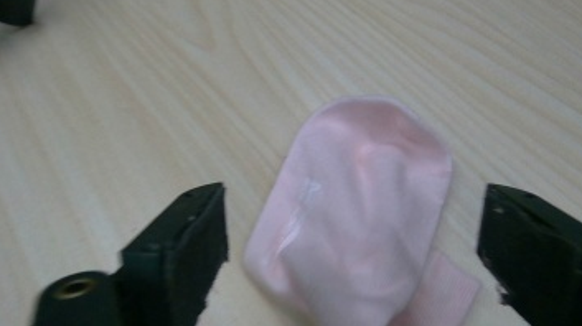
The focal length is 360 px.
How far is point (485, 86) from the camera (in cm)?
18.9
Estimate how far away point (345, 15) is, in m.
0.213
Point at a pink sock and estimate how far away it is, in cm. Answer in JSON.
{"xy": [340, 257], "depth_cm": 13.7}
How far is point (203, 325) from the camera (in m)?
0.149
